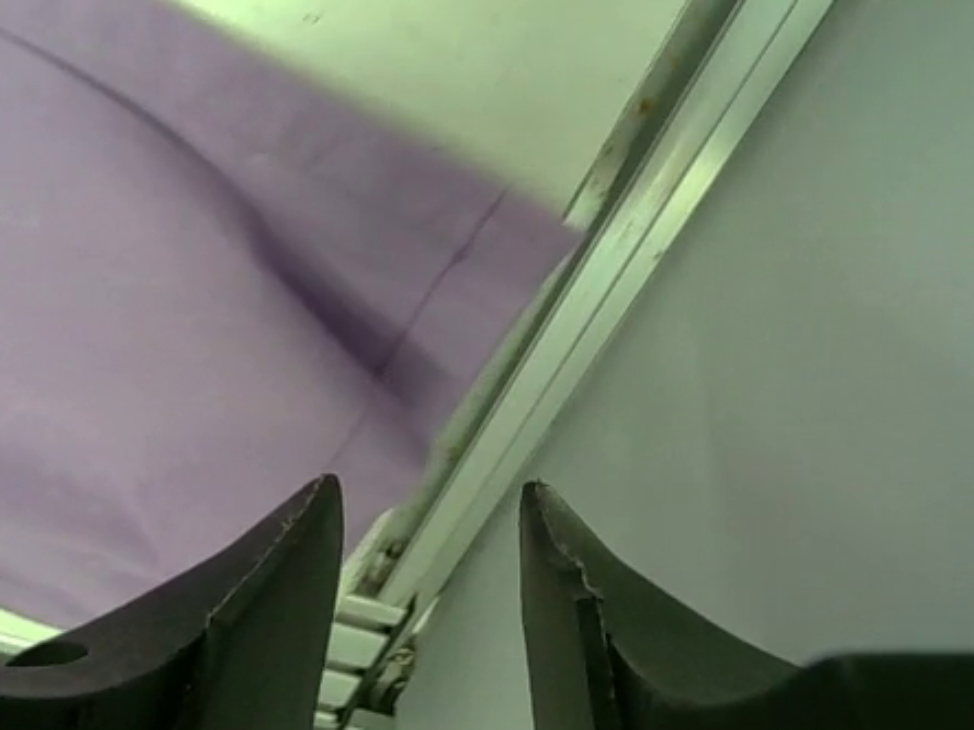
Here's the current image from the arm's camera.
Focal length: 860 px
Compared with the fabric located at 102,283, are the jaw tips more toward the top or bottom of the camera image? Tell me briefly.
The jaw tips are nearer the bottom of the camera image than the fabric located at 102,283.
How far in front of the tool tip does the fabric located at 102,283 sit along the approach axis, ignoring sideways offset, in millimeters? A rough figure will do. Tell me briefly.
Roughly 56mm.
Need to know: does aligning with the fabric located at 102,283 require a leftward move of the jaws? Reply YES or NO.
YES
